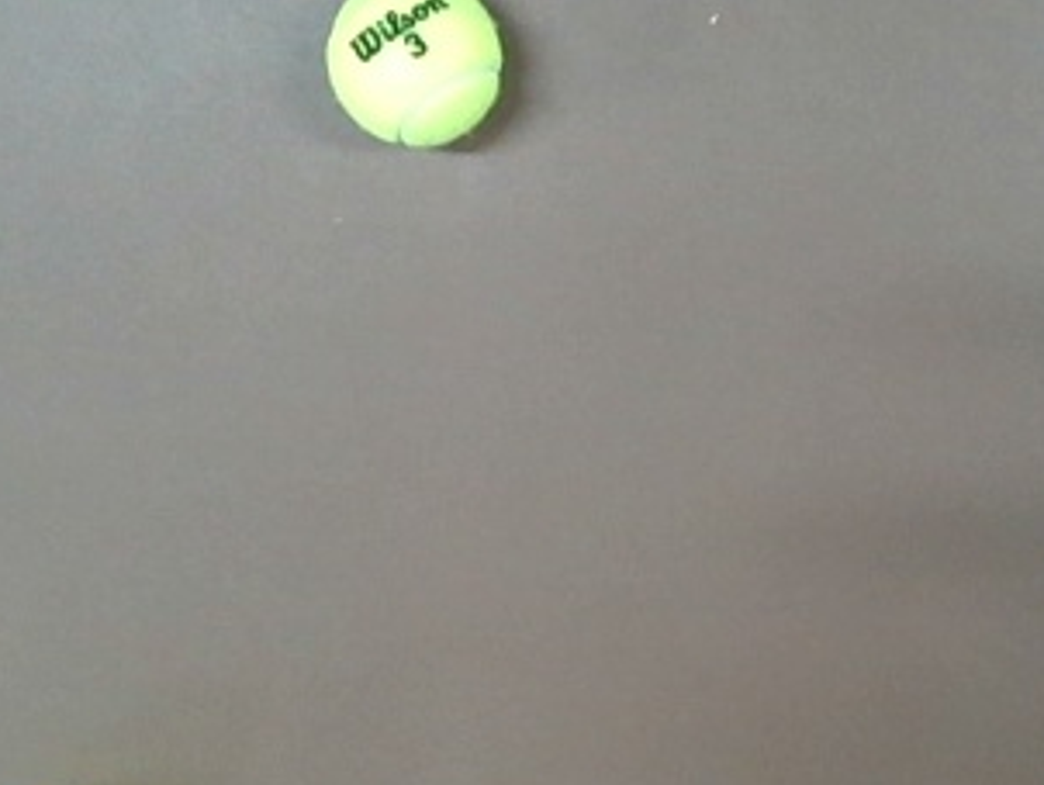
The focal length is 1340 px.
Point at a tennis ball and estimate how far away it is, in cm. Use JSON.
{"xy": [413, 57], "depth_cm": 51.4}
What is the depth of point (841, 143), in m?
0.577
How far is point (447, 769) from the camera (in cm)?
65.2
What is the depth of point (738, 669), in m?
0.635
